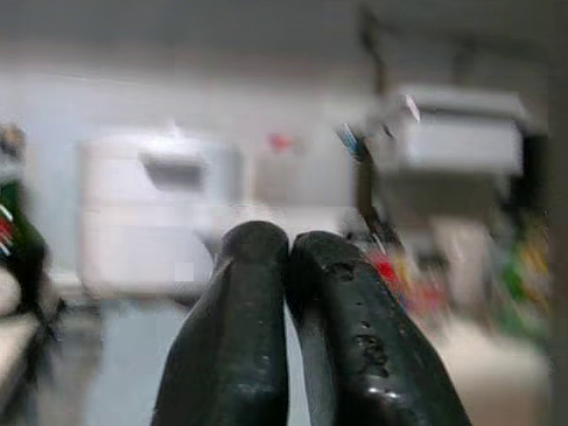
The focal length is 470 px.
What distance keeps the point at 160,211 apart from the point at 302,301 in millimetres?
403

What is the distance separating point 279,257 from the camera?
8.6 cm

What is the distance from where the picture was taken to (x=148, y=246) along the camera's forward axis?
0.460 metres

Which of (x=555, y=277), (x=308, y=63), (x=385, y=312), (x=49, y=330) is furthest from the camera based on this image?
(x=308, y=63)

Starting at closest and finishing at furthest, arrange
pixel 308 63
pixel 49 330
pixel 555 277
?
pixel 555 277 < pixel 49 330 < pixel 308 63

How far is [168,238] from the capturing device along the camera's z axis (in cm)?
46.4

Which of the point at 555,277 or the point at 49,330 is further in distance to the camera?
the point at 49,330

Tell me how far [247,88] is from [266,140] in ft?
0.320

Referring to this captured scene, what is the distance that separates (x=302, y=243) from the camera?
9.1 centimetres

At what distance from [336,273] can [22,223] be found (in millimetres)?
584

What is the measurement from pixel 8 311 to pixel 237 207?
0.309m

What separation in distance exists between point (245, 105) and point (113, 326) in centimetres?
54.6

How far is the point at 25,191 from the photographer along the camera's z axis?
2.100 feet

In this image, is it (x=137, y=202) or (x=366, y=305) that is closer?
(x=366, y=305)

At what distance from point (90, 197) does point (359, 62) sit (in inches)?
22.41

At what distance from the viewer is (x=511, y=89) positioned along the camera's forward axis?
0.956 metres

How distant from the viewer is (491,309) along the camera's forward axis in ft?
1.761

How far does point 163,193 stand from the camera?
465 mm

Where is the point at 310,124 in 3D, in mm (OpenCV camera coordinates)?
(46, -156, 833)

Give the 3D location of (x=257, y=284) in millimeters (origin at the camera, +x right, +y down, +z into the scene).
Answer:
(-4, 11, 72)

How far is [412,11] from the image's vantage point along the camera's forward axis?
887 mm

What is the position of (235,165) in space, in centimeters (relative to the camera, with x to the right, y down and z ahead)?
(-5.5, -5.3, 52.4)

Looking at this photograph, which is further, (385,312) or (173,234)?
(173,234)
